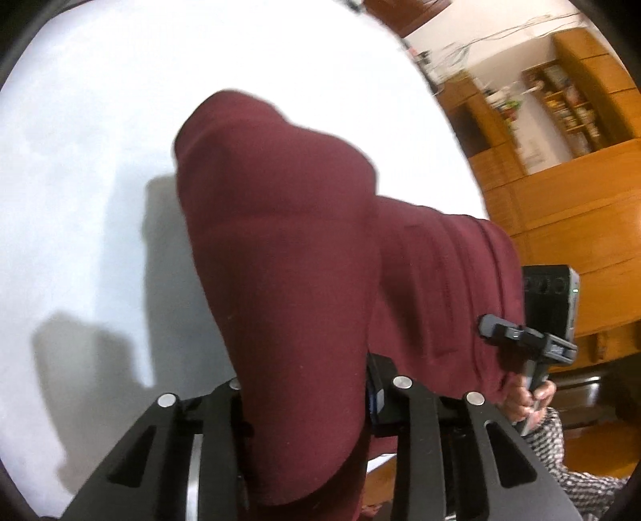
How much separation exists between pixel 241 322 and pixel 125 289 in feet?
0.299

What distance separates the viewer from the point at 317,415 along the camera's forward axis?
0.068 meters

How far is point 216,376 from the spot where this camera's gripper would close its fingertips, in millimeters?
69

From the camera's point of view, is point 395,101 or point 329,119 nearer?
point 329,119

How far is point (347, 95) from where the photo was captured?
326 millimetres

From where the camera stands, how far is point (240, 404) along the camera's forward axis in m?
0.078

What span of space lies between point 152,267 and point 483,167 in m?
2.022

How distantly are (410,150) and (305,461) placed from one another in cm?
48.2

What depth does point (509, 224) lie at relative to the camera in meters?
1.308

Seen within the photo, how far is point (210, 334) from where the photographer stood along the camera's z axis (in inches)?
5.42

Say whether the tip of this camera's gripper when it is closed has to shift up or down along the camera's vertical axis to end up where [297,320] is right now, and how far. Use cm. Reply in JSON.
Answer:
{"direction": "up", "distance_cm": 2.0}

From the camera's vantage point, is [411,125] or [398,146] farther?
[411,125]

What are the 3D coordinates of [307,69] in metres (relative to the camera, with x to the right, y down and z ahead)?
(-0.019, -0.308, 0.281)

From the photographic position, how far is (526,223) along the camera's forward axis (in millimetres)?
1193

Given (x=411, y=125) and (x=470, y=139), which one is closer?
(x=411, y=125)

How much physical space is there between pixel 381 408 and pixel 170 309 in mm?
123

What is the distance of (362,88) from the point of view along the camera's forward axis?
37.4 cm

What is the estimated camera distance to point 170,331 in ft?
0.399

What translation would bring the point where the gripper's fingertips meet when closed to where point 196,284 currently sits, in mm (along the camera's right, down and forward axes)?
(-75, -27, 8)

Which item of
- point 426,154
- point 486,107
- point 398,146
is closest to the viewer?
point 398,146

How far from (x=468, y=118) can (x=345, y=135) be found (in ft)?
6.481

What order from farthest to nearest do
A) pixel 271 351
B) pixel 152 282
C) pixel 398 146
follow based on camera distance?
pixel 398 146, pixel 152 282, pixel 271 351

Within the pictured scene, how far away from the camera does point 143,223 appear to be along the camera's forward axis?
122 mm

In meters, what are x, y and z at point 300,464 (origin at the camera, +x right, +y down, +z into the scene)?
(-0.006, 0.062, 0.062)

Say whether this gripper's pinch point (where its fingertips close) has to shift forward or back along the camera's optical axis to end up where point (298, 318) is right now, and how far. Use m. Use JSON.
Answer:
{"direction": "back", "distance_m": 0.056}

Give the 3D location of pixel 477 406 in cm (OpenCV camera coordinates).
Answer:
(5.5, 4.7, 6.4)

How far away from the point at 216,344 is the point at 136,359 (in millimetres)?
53
